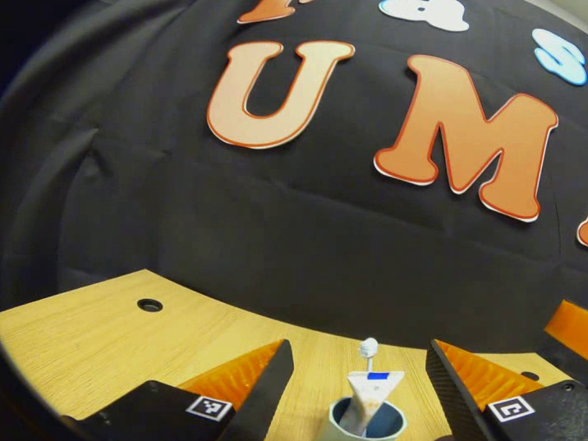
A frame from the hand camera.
Euclidean the white toothpaste tube at (x=372, y=396)–the white toothbrush at (x=369, y=348): 5.8 centimetres
camera depth of the surface at (x=253, y=314): 57.6 centimetres
the white toothpaste tube at (x=372, y=396) distance to camera: 15.5 centimetres
distance from camera to the surface at (x=466, y=166): 42.3 centimetres
depth at the white toothbrush at (x=369, y=348): 20.8 centimetres
distance camera to the surface at (x=537, y=89): 33.6 centimetres
depth to the surface at (x=347, y=255): 51.9 centimetres
